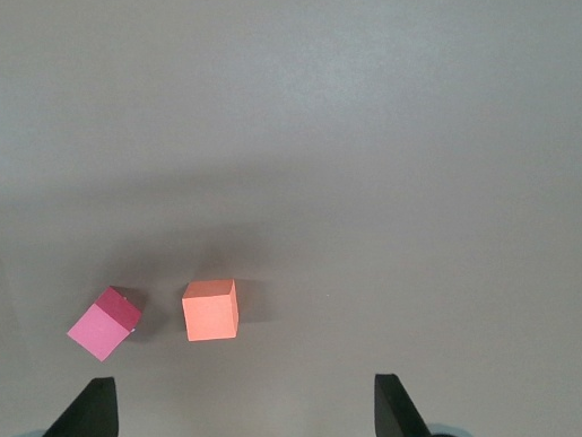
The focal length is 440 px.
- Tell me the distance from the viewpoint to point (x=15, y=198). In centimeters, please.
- Looks like 56.1 centimeters.
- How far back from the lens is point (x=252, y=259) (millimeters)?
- It's about 596 millimeters away.
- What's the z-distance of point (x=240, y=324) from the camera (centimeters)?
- That's 61.8 centimeters.
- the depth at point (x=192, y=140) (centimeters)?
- About 55.5 centimeters from the camera.
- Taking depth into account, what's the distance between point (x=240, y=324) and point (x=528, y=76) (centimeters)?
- Straight line: 49.8 centimeters.
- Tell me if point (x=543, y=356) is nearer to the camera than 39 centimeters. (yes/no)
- No.
